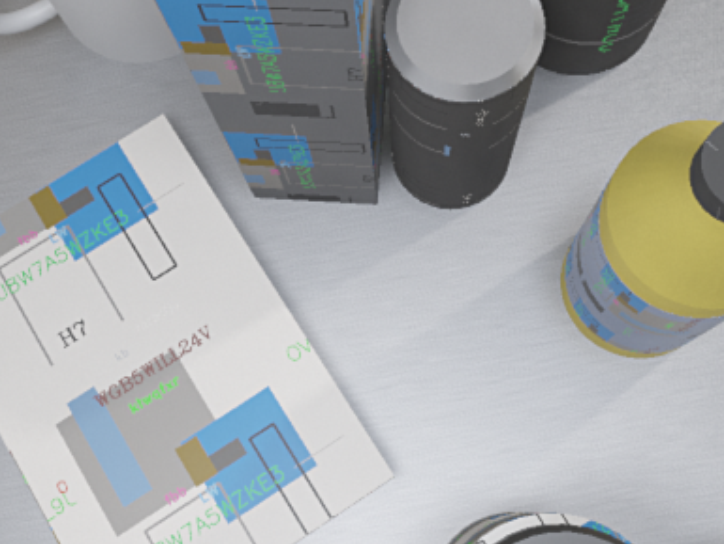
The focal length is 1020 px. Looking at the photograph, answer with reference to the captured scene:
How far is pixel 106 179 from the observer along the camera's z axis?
17.69 inches

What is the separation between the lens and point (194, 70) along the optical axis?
1.073 ft

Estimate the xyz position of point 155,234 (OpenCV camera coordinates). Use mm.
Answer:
(-90, -16, 443)

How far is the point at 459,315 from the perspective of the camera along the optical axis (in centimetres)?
44.8

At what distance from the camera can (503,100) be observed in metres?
0.340

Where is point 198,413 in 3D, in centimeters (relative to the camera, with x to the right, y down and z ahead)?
(-6.8, 5.8, 42.5)

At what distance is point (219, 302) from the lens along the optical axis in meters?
0.435

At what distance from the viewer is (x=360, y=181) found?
16.87 inches

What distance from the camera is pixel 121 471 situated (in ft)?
1.380

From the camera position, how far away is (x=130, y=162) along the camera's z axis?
1.478 ft

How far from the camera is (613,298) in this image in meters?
0.371
